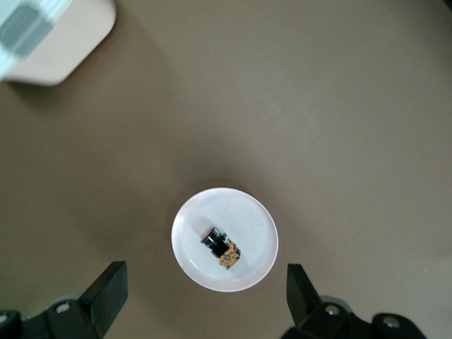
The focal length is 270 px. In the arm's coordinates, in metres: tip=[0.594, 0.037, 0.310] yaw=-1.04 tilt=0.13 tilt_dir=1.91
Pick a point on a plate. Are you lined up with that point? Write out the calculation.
Plate: pixel (229, 210)
Spot straight below the gripper: (243, 188)
Offset right in the image ~ -0.023 m
Offset up in the image ~ -0.036 m
Image right, in the arm's axes = (cos(yaw), sin(yaw)) = (cos(-1.04), sin(-1.04)) = (0.506, -0.862)
Image up, in the arm's axes = (-sin(yaw), cos(yaw)) = (0.862, 0.506)
Move = offset right * image right + offset up * image up = -0.023 * (0.506, -0.862) + (-0.036) * (0.862, 0.506) = (-0.043, 0.002) m
Target = tip + move = (0.594, 0.037) + (-0.043, 0.002) = (0.551, 0.039) m
Length of the move = sqrt((-0.043)**2 + 0.002**2) = 0.043 m
Lined up (within 0.02 m)? 0.043 >= 0.02, so no
